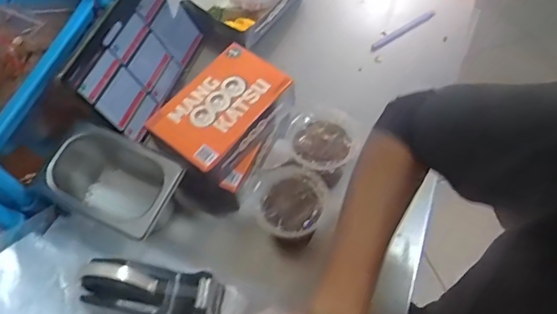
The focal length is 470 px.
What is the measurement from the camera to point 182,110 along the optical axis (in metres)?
0.604

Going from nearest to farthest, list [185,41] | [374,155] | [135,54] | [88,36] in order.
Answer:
[374,155] → [88,36] → [135,54] → [185,41]

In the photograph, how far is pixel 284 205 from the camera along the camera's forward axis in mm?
574

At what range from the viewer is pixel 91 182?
68.7cm

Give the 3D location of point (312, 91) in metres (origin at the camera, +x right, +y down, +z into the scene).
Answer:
(0.057, -0.110, 0.795)

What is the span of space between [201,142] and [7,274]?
29.0 cm

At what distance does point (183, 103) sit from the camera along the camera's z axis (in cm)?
61.4

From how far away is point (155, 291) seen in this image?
53.3 cm

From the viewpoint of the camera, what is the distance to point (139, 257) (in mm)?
634

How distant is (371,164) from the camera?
0.402 meters

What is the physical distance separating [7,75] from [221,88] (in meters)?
0.280

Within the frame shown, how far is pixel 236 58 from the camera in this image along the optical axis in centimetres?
64.0

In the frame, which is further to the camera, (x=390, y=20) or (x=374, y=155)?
(x=390, y=20)

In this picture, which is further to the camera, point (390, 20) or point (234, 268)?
point (390, 20)

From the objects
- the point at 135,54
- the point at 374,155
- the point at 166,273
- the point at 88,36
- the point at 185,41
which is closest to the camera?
the point at 374,155

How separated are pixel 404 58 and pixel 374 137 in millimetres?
409

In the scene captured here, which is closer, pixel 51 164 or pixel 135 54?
pixel 51 164

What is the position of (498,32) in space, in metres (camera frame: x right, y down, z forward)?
(0.735, -0.414, 1.577)

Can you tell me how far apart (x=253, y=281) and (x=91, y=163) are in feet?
0.924

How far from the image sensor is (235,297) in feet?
1.949

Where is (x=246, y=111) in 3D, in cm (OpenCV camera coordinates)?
(-4.1, -5.8, 59.8)

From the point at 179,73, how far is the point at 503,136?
547 millimetres

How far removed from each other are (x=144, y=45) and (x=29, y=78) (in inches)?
7.01
